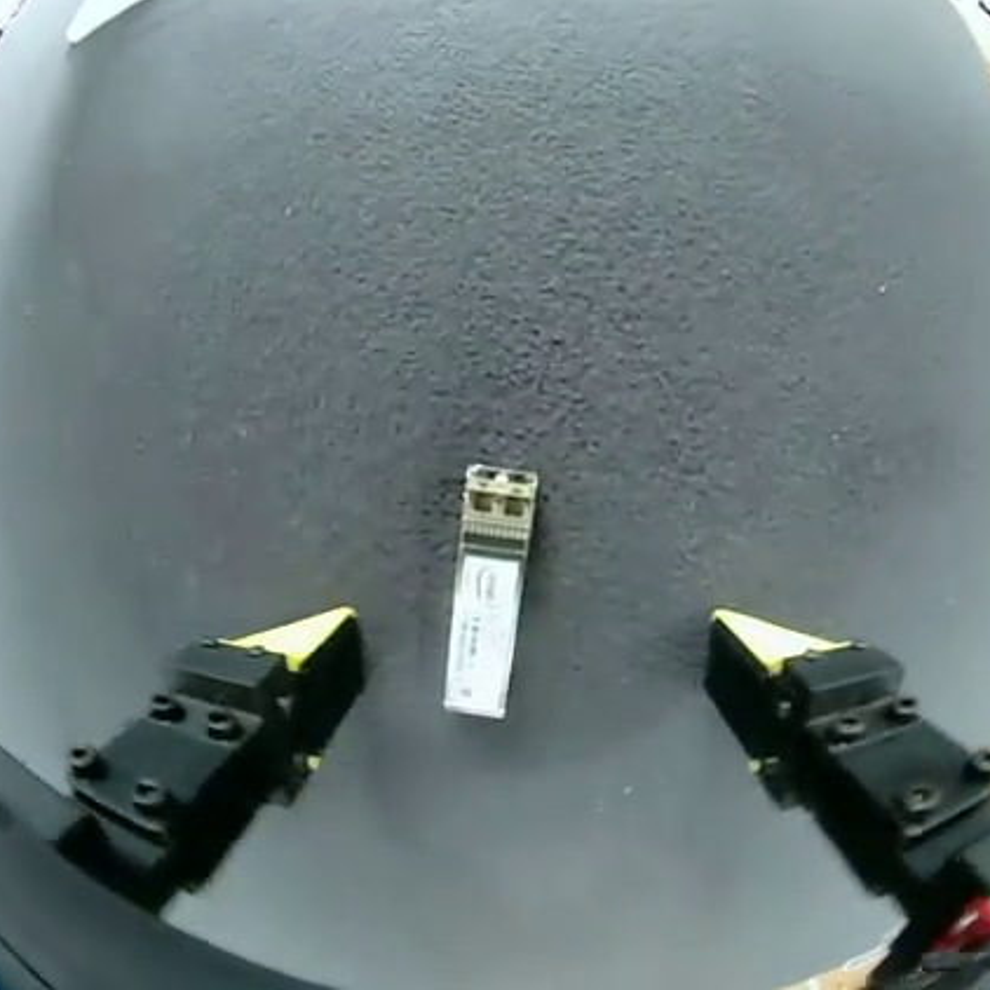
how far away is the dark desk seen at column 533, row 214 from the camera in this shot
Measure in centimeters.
About 10 cm.
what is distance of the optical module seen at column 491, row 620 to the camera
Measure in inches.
It's roughly 4 in from the lens.
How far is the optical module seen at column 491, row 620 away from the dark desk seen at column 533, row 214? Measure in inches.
Approximately 3 in.
